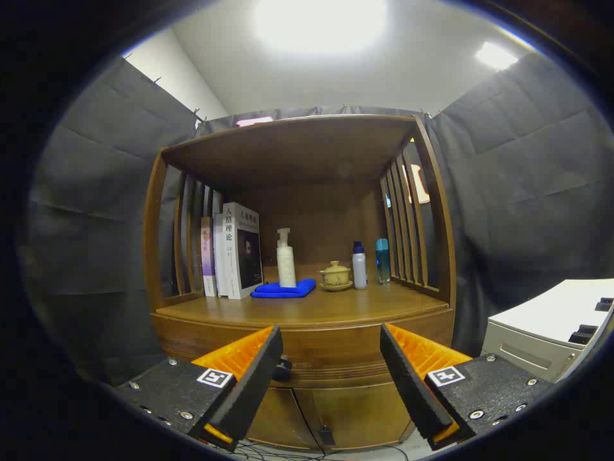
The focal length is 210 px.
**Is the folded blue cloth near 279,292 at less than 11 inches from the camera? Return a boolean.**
False

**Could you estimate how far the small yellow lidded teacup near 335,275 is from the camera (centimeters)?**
50.1 centimeters.

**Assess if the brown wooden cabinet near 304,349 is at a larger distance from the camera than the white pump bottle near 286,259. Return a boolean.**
False

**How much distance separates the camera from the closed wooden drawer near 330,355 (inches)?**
10.1 inches.

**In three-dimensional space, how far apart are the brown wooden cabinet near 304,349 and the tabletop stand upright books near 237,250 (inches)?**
12.7 inches.

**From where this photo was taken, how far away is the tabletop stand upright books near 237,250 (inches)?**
19.6 inches.

